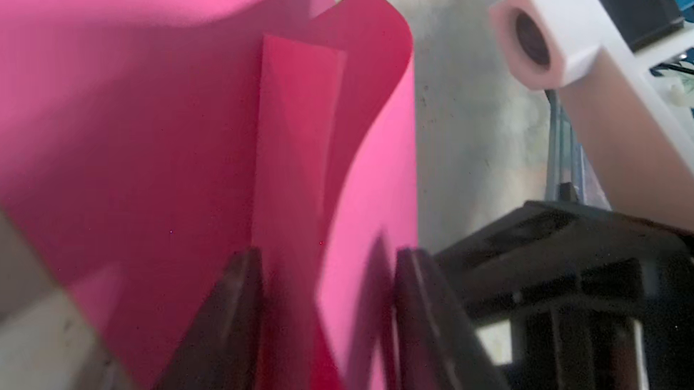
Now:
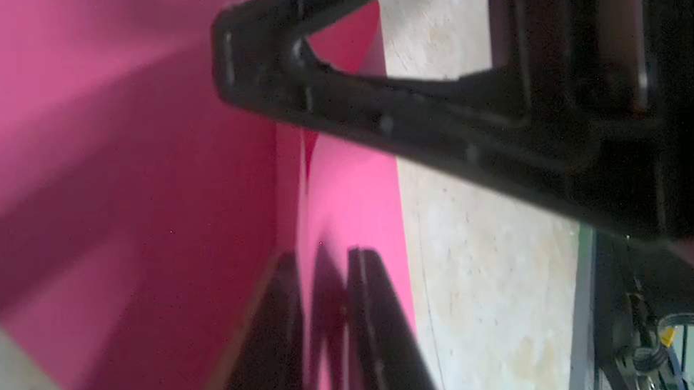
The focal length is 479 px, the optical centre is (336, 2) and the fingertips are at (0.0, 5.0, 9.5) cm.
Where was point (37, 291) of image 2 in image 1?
[73, 230]
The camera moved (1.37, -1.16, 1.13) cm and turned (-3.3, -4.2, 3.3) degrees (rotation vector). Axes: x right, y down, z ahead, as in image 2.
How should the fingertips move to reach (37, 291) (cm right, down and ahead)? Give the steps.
Same point in image 1: (73, 230)
Lens distortion: small
Without the rotation = (73, 230) rotated by (3.3, 4.2, -3.3) degrees = (135, 203)
Shift in x = 135 - 37 = 98 px
Pixels from centre = 135 - 336 = -201 px
Depth = (focal length · move right - pixels from centre · move ahead) / shift = (479 · 1.37 - (-201) · 1.13) / 98 = (656.23 - (-227.13)) / 98 = 883.36 / 98 = 9.0 cm
Right of the camera ≈ -5.6 cm
Down from the camera ≈ 5.1 cm
From the fingertips = (right, down, depth) - fingertips = (-5.6, 5.1, 9.0) - (0.0, 5.0, 9.5) = (-5.6, 0.1, -0.5) cm
Between the fingers? no
